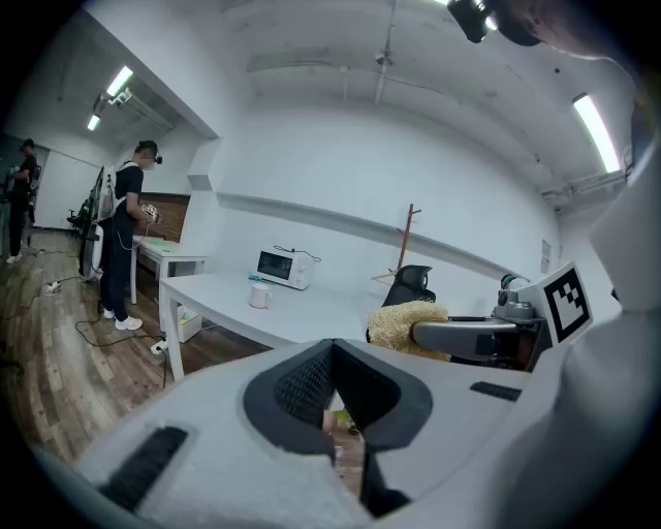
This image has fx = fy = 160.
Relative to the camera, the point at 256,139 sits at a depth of 1.45 meters.
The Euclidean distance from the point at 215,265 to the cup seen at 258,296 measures 1.52 meters.
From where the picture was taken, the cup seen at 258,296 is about 0.63 meters away.
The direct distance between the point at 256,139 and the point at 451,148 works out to 2.30 meters.
